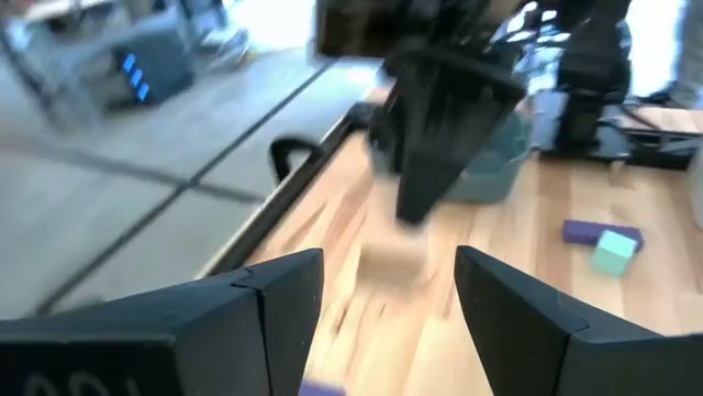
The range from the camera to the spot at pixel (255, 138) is 95.5 inches.
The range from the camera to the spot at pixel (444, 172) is 6.3 inches.
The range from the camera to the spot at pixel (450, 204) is 18.9 inches.
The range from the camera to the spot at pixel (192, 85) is 130.8 inches.
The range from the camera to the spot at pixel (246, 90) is 120.9 inches.
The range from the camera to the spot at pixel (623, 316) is 13.2 inches.
